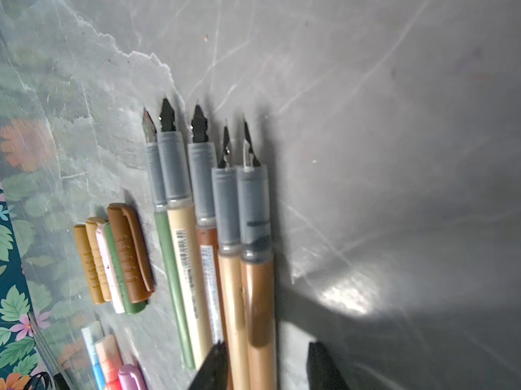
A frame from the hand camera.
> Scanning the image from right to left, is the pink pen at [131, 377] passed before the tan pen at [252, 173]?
no
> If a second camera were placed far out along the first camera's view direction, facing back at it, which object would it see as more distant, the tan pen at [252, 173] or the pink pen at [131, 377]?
the tan pen
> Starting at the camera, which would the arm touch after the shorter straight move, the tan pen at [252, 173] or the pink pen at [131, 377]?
the tan pen
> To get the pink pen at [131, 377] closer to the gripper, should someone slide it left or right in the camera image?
right
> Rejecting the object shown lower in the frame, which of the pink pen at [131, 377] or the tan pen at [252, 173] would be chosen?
the tan pen
